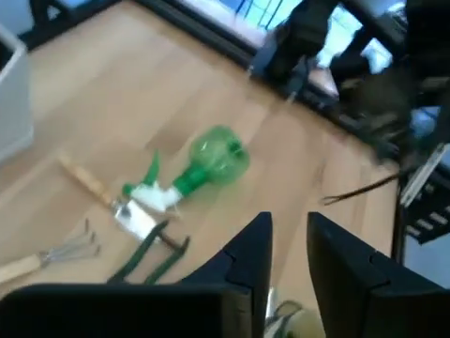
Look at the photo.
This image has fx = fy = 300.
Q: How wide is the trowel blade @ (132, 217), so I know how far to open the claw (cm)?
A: approx. 3.3 centimeters
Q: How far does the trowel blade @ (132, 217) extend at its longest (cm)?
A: approx. 5.8 centimeters
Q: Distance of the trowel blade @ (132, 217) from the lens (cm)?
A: approx. 41.4 centimeters
